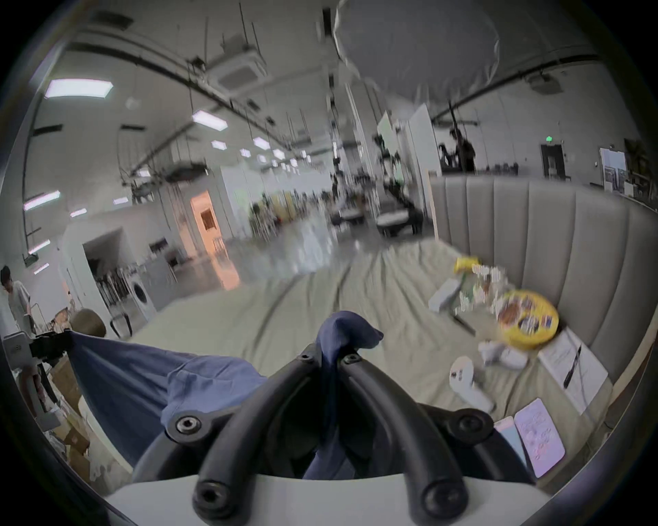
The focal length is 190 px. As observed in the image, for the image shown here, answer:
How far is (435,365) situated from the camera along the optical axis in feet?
1.18

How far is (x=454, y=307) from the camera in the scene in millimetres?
498

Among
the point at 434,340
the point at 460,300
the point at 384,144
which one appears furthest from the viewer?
the point at 384,144

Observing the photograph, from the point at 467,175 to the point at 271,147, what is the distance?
25.156 feet

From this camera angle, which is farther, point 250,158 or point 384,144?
point 250,158

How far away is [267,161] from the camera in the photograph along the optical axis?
257.83 inches

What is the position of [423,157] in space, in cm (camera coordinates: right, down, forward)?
(146.5, -165.5, 251.4)

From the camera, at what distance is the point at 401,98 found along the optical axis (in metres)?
4.57

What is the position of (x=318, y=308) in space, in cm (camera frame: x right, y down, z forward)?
(-3.9, 16.8, 71.4)

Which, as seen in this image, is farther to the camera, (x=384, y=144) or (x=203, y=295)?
(x=384, y=144)

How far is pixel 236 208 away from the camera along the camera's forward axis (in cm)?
667.4

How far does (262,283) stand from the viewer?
1.09 metres

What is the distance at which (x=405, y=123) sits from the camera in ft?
8.93

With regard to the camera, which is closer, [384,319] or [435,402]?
[435,402]

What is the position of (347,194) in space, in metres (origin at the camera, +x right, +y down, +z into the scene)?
(0.383, -1.468, 3.969)

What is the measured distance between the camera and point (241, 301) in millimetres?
930

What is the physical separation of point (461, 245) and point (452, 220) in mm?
129

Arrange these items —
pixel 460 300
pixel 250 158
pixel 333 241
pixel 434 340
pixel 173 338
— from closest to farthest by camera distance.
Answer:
pixel 434 340, pixel 460 300, pixel 173 338, pixel 333 241, pixel 250 158

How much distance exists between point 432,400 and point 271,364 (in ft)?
1.40

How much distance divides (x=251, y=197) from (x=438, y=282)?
7393 mm

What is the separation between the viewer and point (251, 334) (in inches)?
25.39

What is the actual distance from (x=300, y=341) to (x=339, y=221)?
3.61 m

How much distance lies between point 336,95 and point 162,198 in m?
7.62
